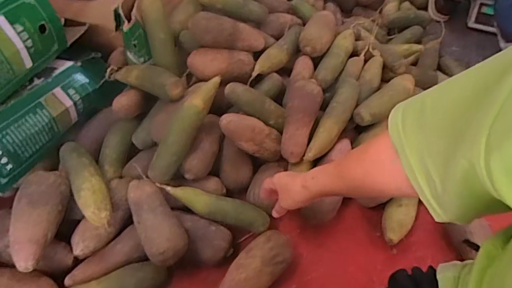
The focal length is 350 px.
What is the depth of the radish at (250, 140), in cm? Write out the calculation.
Edges: (220, 117), (280, 154)
True span: about 14.9 cm
Apparent span = sqrt((280 - 220)^2 + (154 - 117)^2) = 70 px
Depth = focal length * true span / apparent span = 350 * 14.9 / 70 = 74.5 cm
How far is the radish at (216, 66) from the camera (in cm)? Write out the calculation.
Edges: (186, 62), (253, 68)
True span: about 14.9 cm
Apparent span = sqrt((253 - 186)^2 + (68 - 62)^2) = 67 px
Depth = focal length * true span / apparent span = 350 * 14.9 / 67 = 77.8 cm
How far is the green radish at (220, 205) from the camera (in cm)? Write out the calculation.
Edges: (157, 186), (270, 220)
True span: about 22.8 cm
Apparent span = sqrt((270 - 157)^2 + (220 - 186)^2) = 118 px
Depth = focal length * true span / apparent span = 350 * 22.8 / 118 = 67.6 cm
